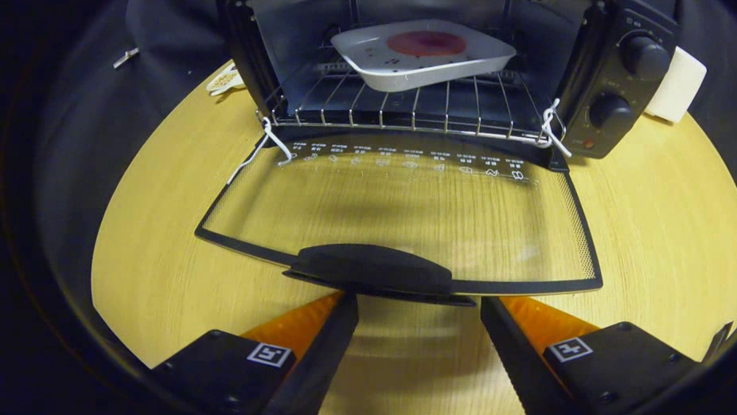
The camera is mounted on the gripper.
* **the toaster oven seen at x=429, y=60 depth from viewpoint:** 18 cm
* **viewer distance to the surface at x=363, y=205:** 21 cm
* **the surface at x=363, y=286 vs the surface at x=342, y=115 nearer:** The surface at x=363, y=286
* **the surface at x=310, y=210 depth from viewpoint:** 21 cm
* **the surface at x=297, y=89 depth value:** 24 cm
